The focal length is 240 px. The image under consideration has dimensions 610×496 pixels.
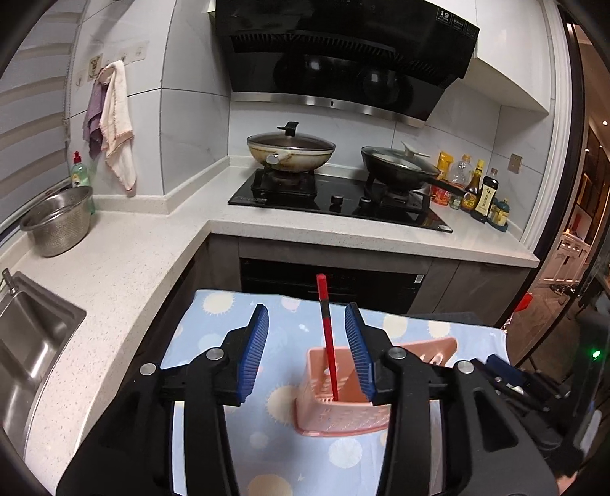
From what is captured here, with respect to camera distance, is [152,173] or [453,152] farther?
[453,152]

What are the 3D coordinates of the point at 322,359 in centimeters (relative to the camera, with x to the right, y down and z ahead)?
(1.7, 11.0, 21.3)

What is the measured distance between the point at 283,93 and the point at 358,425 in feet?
3.535

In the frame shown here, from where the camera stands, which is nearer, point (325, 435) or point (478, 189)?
point (325, 435)

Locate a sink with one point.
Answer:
(27,343)

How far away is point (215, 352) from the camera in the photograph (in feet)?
0.249

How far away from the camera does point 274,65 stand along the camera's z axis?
71.2 cm

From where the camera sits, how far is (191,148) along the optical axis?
66.7cm

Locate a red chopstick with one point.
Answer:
[327, 336]

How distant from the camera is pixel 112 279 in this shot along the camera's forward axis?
1.117ft

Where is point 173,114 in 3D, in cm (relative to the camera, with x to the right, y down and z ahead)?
(-36.7, -37.0, 50.0)

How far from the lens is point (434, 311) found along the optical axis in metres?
0.790

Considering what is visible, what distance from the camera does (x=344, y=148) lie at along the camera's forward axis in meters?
1.031

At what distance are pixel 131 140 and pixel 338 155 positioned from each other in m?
0.878

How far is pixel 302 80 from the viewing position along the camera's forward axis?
0.776 meters

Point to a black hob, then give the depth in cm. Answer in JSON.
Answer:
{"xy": [336, 198], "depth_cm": 71.6}

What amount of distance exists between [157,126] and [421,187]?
882 millimetres

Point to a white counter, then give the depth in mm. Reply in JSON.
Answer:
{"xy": [126, 260], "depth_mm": 395}

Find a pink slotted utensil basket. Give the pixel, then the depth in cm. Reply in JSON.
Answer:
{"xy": [343, 413], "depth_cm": 18.5}

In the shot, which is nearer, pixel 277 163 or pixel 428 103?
pixel 277 163

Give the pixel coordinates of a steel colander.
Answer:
(57,221)

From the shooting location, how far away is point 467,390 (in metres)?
0.052

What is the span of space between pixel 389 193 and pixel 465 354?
0.647 metres
